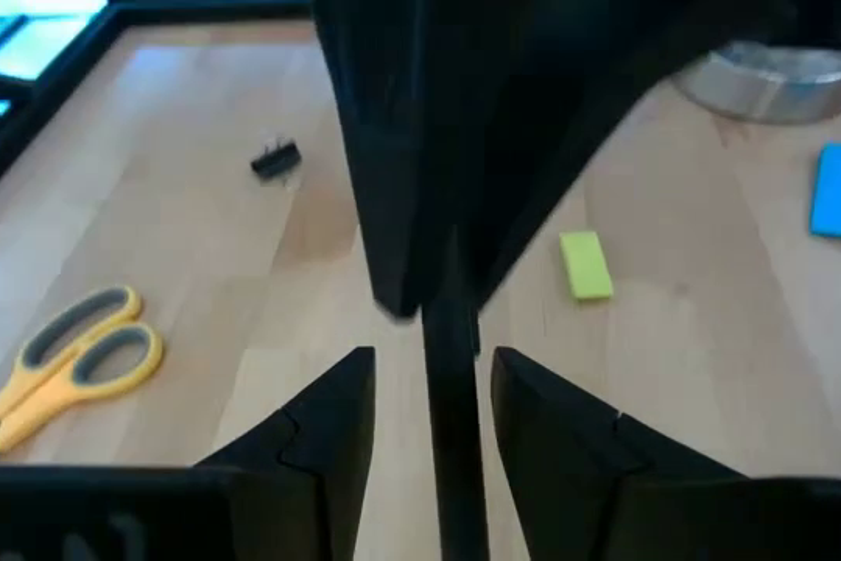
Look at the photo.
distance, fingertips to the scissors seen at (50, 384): 9.6 inches
